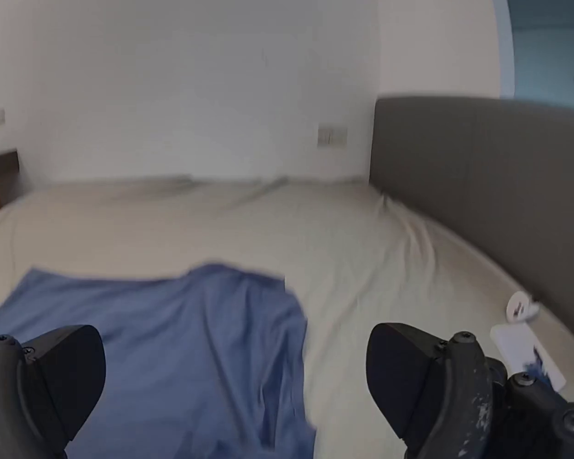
Question: Which is nearer to us in this shot, the shirt located at <178, 351> or the point at <193, 389>?
Answer: The point at <193, 389>.

Question: How far into the scene is the point at <279, 185>, counting from the camera, in mm?
Answer: About 1350 mm.

Question: how far apart the point at <255, 7> and the shirt located at <178, 351>
Report lengths in mm.
Answer: About 1499 mm.

Question: So how far is the point at <10, 172> from the point at <279, 185>, in mm?
Answer: About 1714 mm.

